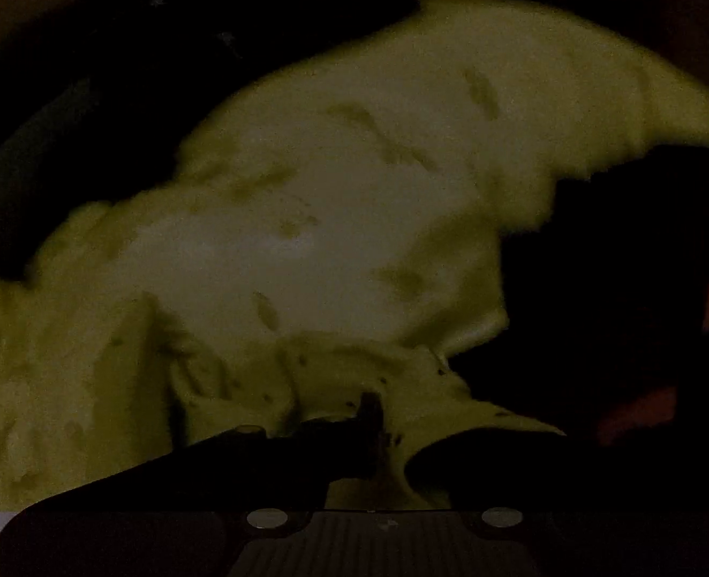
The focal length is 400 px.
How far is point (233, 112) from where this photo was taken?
21.5 cm

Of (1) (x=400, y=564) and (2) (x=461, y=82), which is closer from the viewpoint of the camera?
(1) (x=400, y=564)

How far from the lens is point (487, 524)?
0.182 ft

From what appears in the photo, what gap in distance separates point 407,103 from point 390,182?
53 millimetres

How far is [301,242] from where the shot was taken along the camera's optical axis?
17.4cm

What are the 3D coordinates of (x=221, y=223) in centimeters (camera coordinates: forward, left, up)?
(18.6, 6.5, 3.2)

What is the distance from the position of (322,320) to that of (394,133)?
0.103 m

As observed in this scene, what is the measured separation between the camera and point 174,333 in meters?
0.170

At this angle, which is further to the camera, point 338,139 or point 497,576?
point 338,139

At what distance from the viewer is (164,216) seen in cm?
19.4

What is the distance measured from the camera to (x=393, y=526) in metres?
0.058

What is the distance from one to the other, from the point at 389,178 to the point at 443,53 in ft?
0.312

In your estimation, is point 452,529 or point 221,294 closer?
point 452,529

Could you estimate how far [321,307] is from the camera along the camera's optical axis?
6.30 inches

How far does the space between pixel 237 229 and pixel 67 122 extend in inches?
9.78

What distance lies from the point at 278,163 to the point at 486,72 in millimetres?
126

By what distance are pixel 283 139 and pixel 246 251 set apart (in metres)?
0.067

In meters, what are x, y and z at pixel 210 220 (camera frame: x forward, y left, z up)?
(0.188, 0.072, 0.034)

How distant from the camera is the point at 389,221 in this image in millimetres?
171

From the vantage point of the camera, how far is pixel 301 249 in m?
0.173

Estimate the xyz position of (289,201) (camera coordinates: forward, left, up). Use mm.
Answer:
(185, 31, 41)
